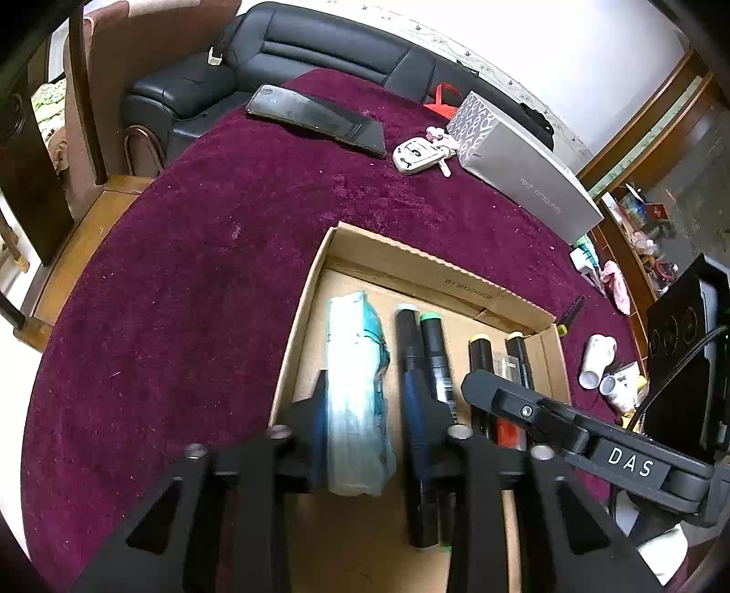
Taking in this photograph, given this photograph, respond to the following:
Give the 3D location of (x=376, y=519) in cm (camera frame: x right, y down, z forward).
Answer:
(0.6, 10.5, 11.1)

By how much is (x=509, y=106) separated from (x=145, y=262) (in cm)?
159.5

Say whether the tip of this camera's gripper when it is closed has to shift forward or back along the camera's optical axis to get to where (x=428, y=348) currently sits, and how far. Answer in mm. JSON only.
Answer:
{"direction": "forward", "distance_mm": 27}

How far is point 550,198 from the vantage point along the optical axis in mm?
349

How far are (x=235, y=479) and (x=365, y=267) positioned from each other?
5.14 inches

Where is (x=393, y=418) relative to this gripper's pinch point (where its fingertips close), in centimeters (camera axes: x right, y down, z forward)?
(1.6, 2.4, 1.1)

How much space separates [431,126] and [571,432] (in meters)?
0.454

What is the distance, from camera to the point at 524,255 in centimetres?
30.8

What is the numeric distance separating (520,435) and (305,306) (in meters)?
0.150

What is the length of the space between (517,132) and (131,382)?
0.450 meters

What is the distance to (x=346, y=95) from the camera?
31.9 centimetres

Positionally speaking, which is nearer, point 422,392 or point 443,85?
point 422,392

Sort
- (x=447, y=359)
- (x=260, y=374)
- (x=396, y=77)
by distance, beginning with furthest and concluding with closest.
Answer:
(x=396, y=77) → (x=447, y=359) → (x=260, y=374)

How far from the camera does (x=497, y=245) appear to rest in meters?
0.284

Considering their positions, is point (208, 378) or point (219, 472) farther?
point (208, 378)

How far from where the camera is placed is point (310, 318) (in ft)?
0.490

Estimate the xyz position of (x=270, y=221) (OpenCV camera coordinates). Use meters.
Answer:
(-0.061, -0.057, 0.168)

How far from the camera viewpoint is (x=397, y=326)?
0.538 feet

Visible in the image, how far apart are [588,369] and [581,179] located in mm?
1623

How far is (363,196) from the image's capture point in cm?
22.1

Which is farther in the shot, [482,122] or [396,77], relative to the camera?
[396,77]

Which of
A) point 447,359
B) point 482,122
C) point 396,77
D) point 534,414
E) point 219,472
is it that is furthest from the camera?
point 396,77

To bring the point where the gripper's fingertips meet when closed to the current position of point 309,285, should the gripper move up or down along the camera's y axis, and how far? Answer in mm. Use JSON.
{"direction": "up", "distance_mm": 45}

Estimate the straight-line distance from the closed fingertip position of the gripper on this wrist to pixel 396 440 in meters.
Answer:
0.039

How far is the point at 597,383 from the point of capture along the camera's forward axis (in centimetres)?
22.9

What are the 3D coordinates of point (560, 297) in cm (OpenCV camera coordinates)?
(26.2, -1.5, 30.8)

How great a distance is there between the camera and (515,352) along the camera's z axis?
7.70 inches
